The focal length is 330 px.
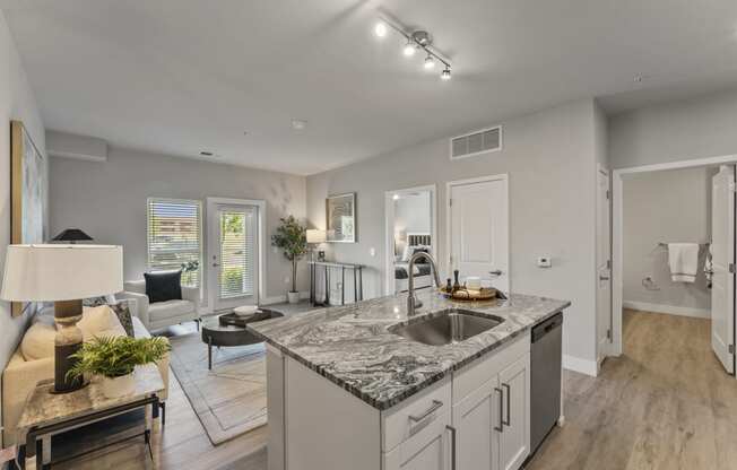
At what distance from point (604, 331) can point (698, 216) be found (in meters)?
3.25

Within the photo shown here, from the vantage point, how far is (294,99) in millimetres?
3141

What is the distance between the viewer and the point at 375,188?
17.6 feet

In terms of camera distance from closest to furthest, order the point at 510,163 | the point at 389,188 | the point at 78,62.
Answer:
the point at 78,62 < the point at 510,163 < the point at 389,188

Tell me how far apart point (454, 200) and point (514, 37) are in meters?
2.22

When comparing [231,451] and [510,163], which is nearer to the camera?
[231,451]

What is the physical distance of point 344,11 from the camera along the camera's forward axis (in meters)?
1.90

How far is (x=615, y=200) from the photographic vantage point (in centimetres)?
358

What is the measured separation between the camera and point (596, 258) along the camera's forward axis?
3.12 m

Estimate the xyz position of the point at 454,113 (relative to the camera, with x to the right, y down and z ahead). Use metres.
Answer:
(0.92, -1.29, 3.50)

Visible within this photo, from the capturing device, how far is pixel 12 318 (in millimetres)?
2025

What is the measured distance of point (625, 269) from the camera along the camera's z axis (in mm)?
5742

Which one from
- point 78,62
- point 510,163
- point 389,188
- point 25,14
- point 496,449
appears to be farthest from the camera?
point 389,188

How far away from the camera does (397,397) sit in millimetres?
1010

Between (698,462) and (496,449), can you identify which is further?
(698,462)

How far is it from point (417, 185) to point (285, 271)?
336 cm

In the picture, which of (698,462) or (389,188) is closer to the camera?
(698,462)

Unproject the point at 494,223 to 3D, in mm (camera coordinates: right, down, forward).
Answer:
(1465, -138, 3820)

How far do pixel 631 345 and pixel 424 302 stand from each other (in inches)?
133

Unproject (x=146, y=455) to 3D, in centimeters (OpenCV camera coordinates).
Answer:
(-140, 139, 207)

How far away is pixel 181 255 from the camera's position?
531 cm

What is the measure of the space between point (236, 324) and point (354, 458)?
8.47 feet

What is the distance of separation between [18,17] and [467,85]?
3060mm
